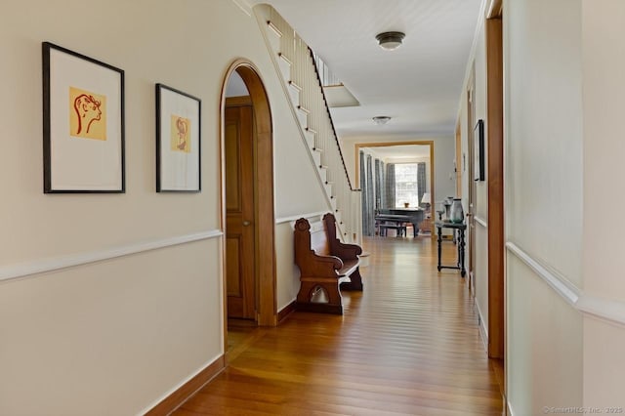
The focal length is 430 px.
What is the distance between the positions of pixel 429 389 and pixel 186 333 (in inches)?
57.0

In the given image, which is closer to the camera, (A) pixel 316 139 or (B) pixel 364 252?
(A) pixel 316 139

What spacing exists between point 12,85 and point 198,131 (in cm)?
116

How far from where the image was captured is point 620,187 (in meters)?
0.98

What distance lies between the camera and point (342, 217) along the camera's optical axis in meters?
6.72

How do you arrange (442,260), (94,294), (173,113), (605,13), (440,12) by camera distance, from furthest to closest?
(442,260) → (440,12) → (173,113) → (94,294) → (605,13)

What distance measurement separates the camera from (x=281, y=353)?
3.13 m

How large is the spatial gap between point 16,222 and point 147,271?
753 mm

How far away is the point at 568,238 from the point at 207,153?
208 cm

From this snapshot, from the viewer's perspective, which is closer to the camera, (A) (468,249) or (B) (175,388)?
(B) (175,388)

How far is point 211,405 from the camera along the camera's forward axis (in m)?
2.38

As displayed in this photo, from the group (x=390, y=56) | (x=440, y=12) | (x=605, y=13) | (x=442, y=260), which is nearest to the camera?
(x=605, y=13)

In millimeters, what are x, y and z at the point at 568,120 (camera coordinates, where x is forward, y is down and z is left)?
(1183, -238, -697)

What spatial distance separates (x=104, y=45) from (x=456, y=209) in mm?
4953

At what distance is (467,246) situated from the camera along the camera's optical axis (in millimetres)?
5578

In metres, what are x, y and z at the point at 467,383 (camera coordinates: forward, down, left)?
(2.61, 1.05, -0.93)

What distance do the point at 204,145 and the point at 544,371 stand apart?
2101 mm

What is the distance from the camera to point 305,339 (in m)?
3.44

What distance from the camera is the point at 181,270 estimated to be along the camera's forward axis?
8.04 feet

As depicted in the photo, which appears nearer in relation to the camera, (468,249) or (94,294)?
(94,294)

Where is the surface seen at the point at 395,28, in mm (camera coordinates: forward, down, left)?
(3672, -1513, -697)

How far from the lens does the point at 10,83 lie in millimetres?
1469

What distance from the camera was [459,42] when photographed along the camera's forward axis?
4.04 meters
